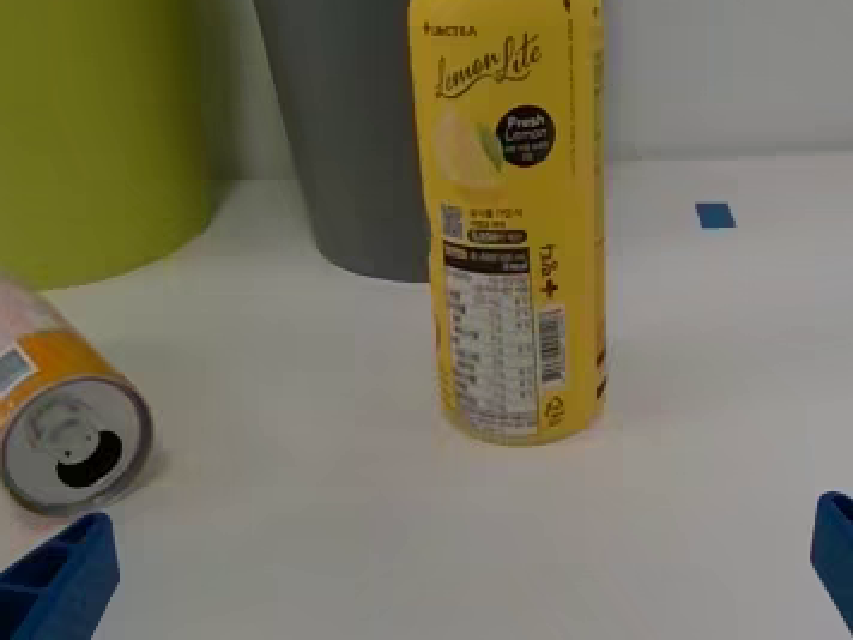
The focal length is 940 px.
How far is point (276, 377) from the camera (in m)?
0.403
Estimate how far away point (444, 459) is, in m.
0.340
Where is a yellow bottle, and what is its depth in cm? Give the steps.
Location: (511, 188)
Endpoints: (415, 133), (602, 133)
Apparent size = 602 - 415 = 187 px
True size ≈ 6.1 cm
Depth = focal length * true size / apparent size = 940 * 6.1 / 187 = 30.7 cm
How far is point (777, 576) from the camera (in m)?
0.275
